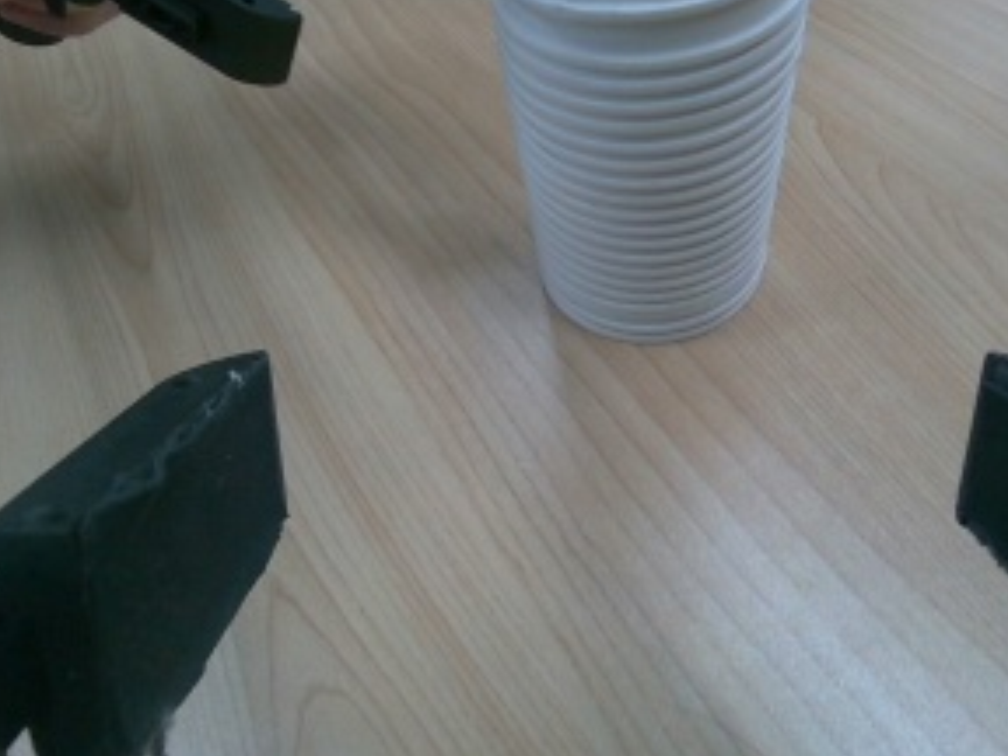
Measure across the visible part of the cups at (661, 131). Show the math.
Real span ≈ 6.5 cm
Edges: (516, 131), (785, 131)
Apparent span = 785 - 516 = 269 px
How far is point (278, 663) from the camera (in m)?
0.19
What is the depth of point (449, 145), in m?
0.30
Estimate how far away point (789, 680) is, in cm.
17.3
